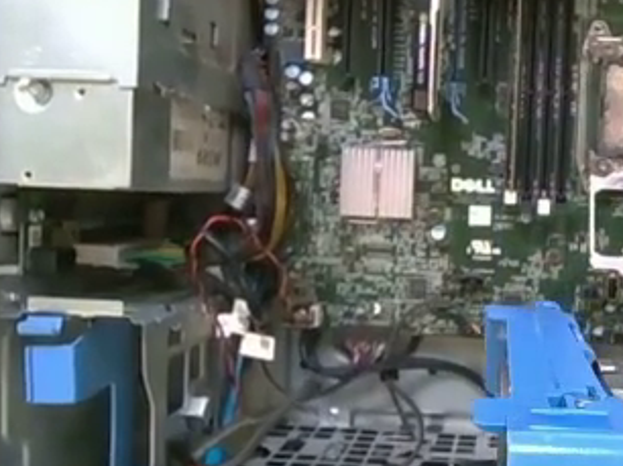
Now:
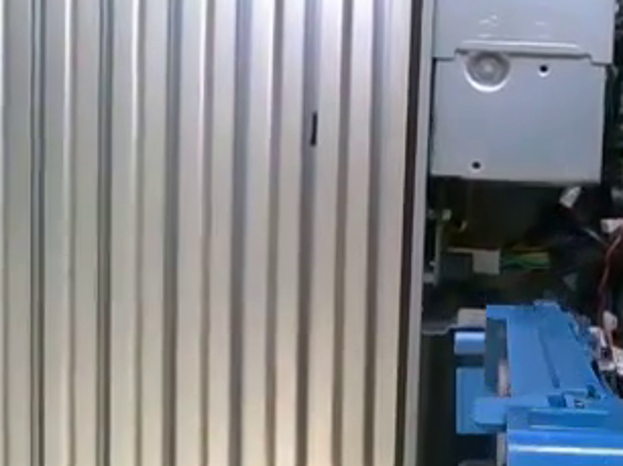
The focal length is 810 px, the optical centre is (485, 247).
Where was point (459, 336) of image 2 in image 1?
[29, 319]
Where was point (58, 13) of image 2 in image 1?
out of view
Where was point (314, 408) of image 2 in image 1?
hidden
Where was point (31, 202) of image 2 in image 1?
out of view
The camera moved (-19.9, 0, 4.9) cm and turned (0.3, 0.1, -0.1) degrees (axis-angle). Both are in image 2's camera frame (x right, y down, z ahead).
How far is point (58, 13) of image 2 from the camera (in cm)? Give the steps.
Match in image 1: out of view, so can't triangulate
Depth by eye: about 48.0 cm
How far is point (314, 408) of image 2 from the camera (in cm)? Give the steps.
Match in image 1: hidden, so can't triangulate
Depth by eye: about 48.9 cm
